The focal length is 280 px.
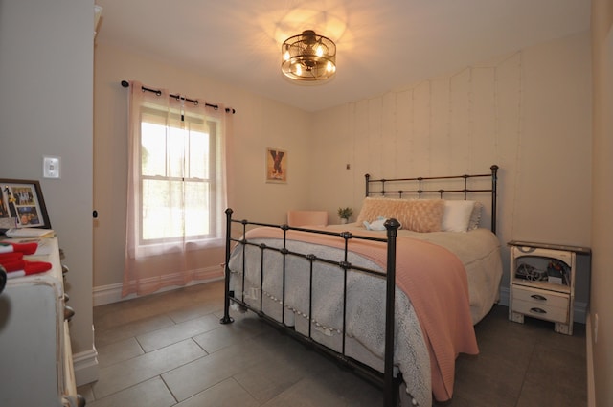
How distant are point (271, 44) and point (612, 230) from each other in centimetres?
272

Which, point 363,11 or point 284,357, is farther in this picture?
point 363,11

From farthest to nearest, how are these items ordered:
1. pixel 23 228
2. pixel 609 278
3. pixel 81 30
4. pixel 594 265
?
pixel 594 265 > pixel 81 30 > pixel 23 228 > pixel 609 278

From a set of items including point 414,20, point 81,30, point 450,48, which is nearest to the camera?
point 81,30

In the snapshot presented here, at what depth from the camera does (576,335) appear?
7.00 feet

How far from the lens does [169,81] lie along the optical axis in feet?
10.1

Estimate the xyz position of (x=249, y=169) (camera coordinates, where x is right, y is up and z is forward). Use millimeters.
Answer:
(-792, 479, 3830)

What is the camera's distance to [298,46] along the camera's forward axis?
2252 mm

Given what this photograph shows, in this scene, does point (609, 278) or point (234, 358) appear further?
point (234, 358)

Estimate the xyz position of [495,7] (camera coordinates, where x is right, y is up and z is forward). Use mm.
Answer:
(1451, 1506, 2115)

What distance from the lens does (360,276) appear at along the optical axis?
143 centimetres

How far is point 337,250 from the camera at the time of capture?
1596mm

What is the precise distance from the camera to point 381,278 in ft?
4.41

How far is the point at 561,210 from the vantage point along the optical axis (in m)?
2.47

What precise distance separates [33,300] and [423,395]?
1.33m

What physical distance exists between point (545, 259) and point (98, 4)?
4.39 meters

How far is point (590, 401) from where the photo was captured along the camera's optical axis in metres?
1.38

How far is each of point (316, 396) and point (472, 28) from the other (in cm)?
303

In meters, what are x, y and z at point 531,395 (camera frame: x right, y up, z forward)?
(1.21, -1.04, 1.49)

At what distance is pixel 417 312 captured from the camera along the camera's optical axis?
122cm

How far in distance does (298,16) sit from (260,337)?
2.55m

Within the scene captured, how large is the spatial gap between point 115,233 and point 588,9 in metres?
4.49

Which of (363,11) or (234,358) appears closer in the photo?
(234,358)
